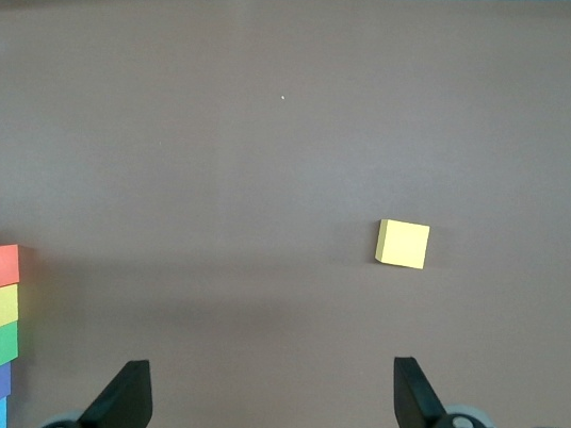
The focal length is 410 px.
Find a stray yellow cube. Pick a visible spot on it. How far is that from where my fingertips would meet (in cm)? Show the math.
Where the fingertips would meet: pixel (272, 365), depth ≈ 16.4 cm
Stray yellow cube: pixel (404, 245), depth ≈ 58.7 cm
Forward = object depth − fingertip depth = 58.7 − 16.4 = 42.3 cm
Right of the fingertips ≈ 15.9 cm
Down from the fingertips ≈ -1.7 cm
Distance = √(forward² + right² + down²) = √(42.3² + 15.9² + (-1.7)²) = 45.2 cm
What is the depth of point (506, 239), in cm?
63.9
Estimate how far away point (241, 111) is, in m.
0.652
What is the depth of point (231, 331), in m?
0.657
